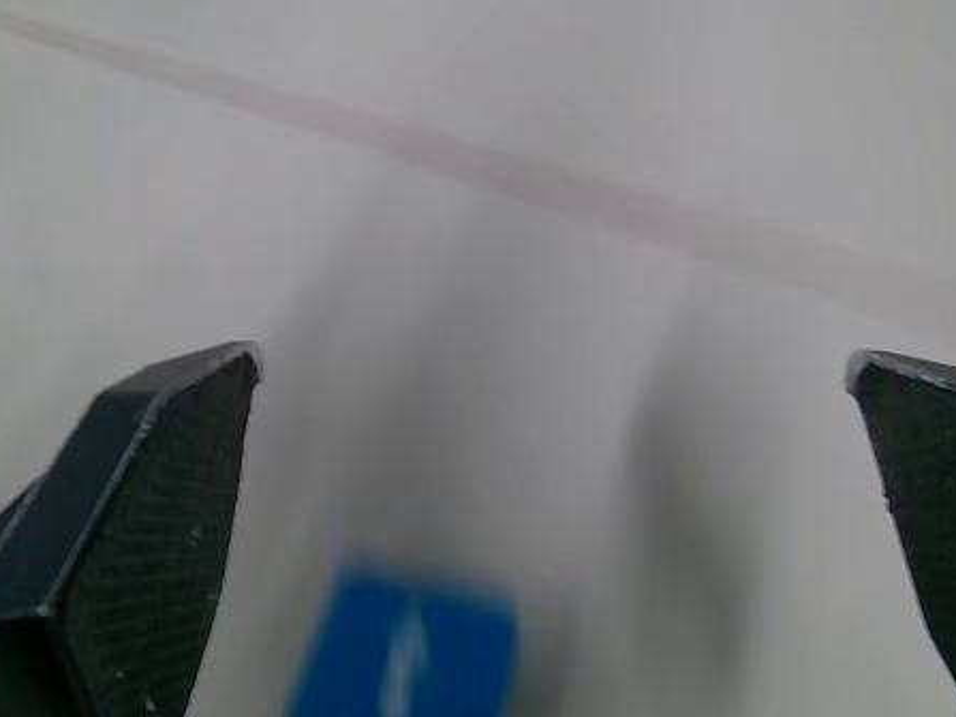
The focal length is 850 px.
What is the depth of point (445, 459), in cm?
15.4
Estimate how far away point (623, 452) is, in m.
0.15
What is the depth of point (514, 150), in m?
0.20
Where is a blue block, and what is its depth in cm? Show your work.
Pixel: (409, 668)
Endpoints: (313, 651), (502, 714)
Span in pixels = sqrt((502 - 313)**2 + (714 - 651)**2) = 199 px
Actual span ~ 2.9 cm
Depth = focal length * actual span / span in pixels = 850 * 2.9 / 199 = 12.4 cm
